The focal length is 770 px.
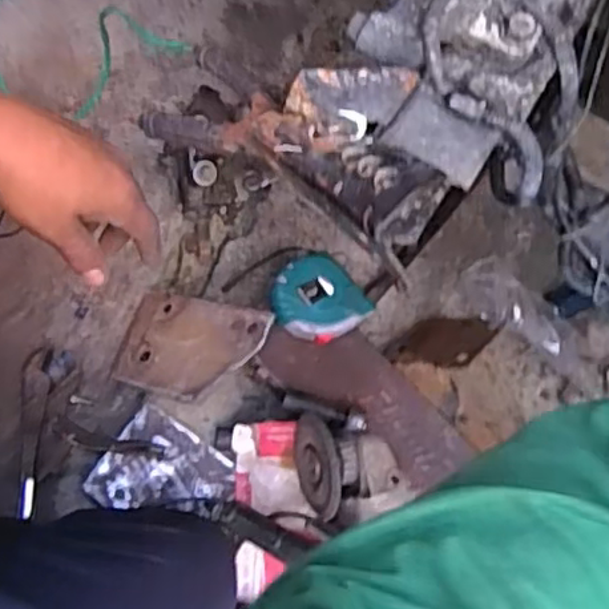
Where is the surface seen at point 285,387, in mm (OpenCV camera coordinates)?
(-25, 86, 829)

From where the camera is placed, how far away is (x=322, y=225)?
3.106 feet

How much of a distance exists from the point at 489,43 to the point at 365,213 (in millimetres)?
147

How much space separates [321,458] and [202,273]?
31.7 centimetres

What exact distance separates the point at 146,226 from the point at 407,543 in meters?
0.263

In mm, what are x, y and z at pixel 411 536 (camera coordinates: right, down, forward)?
(43, 98, 346)

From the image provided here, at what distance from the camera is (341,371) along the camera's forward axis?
84.3cm

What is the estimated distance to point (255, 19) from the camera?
1059mm

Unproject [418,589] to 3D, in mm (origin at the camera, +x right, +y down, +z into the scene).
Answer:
(43, 114, 327)

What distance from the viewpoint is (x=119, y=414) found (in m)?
0.872

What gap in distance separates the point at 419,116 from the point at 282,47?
602 mm

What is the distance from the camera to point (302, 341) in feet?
2.780

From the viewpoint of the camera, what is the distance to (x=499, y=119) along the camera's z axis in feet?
1.562

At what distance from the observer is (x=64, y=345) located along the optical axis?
2.923 ft

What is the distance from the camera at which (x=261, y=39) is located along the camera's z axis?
3.420 feet

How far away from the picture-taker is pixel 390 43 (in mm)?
516

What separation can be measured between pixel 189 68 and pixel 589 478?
2.788 feet
